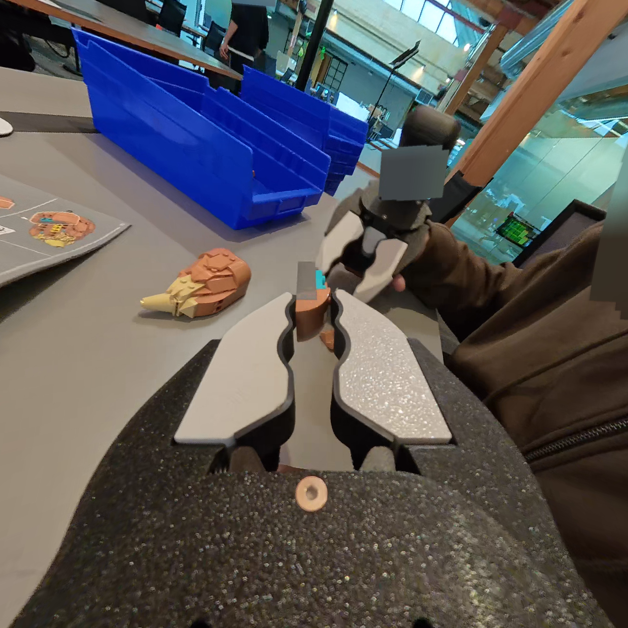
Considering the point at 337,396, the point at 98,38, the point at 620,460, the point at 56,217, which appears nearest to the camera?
the point at 337,396

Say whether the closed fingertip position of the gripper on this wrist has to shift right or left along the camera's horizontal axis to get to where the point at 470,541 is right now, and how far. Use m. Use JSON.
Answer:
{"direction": "right", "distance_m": 0.027}

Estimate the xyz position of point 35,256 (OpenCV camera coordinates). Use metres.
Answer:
(-0.190, -0.039, 0.180)

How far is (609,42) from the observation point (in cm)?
310.6

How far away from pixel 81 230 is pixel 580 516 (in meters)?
0.432

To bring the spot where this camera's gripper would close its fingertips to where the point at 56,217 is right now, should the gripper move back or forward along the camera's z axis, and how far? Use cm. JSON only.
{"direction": "forward", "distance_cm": 8.5}

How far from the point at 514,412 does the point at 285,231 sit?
0.359 m

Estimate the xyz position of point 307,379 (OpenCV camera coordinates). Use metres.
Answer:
(-0.005, 0.057, 0.228)

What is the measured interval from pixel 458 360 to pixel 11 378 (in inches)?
16.14

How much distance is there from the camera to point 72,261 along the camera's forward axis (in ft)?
0.690

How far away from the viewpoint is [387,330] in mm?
99

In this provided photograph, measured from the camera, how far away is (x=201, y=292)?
218 millimetres

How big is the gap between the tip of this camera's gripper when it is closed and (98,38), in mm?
466

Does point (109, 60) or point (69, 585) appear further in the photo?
point (109, 60)

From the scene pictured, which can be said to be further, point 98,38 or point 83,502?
point 98,38

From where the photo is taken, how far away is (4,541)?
106 mm

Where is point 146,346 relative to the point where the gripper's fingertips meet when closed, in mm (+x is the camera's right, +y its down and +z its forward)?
(-118, 32, 43)

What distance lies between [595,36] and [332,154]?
142.5 centimetres

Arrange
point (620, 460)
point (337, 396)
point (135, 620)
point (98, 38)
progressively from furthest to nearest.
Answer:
point (98, 38) > point (620, 460) > point (337, 396) > point (135, 620)

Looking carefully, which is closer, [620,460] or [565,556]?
[565,556]

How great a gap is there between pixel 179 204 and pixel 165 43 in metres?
2.496

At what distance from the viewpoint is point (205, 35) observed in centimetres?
428.1

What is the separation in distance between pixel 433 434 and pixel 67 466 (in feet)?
0.553

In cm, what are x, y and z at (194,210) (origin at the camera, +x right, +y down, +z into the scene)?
(-15.4, -13.4, 34.1)

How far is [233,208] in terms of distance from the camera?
0.329 m

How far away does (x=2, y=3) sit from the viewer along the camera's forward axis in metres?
1.136

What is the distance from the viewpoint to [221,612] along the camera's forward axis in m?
0.037
